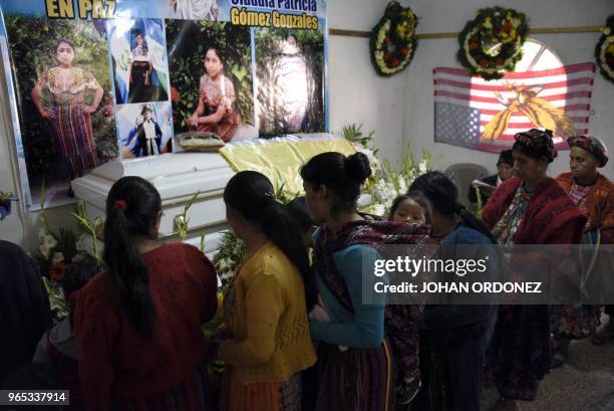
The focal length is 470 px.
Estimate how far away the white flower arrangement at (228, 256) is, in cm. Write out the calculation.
Opposite edges: (238, 238), (221, 288)
True size ≈ 24.9 cm
Apparent size = √((238 - 221)² + (288 - 238)²) = 53 px
Distance from the camera = focal length · true size / apparent size = 470 · 24.9 / 53 = 220.8 cm
